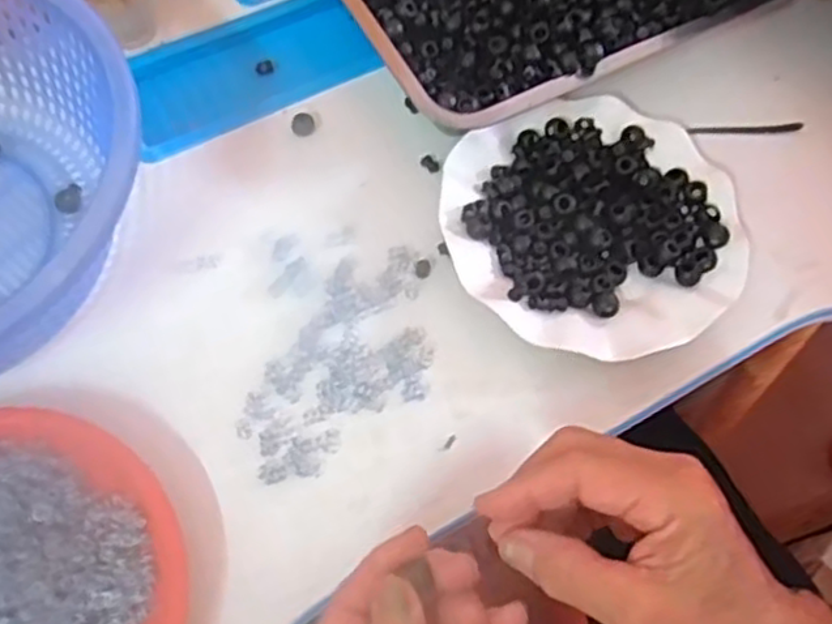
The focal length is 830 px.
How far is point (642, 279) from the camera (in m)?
0.508
